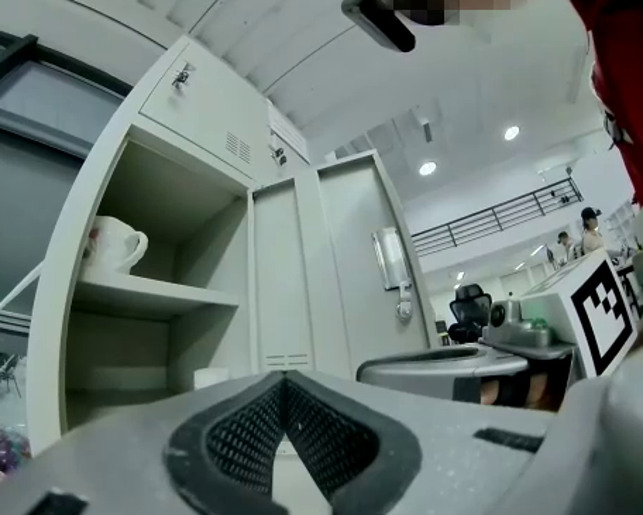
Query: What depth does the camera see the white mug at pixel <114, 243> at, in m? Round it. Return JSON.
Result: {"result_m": 0.21}
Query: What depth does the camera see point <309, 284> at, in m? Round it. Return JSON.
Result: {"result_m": 0.32}
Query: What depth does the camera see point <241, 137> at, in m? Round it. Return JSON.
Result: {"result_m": 0.44}
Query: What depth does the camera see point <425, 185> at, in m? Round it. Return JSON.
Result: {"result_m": 5.75}
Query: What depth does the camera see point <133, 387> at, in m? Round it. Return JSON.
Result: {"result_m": 0.36}
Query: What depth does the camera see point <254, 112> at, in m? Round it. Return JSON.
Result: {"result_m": 0.53}
